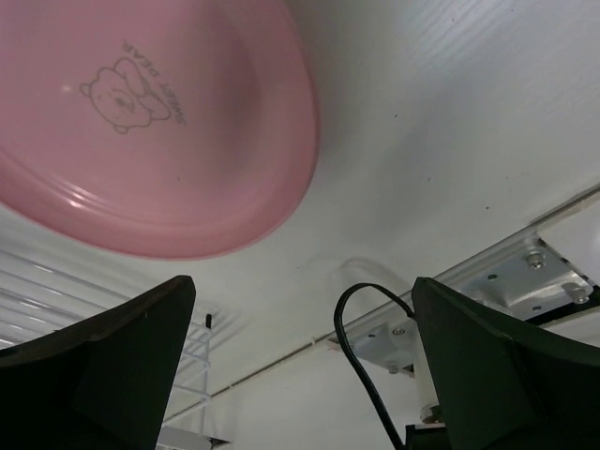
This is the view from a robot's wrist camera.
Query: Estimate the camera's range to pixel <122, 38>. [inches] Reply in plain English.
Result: Pixel <122, 38> sits 6.5 in from the camera.
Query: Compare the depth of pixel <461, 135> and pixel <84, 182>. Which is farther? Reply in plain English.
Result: Of pixel <461, 135> and pixel <84, 182>, the camera is farther from pixel <84, 182>.
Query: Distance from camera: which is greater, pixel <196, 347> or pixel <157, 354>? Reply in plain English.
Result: For pixel <196, 347> versus pixel <157, 354>, the deeper object is pixel <196, 347>.
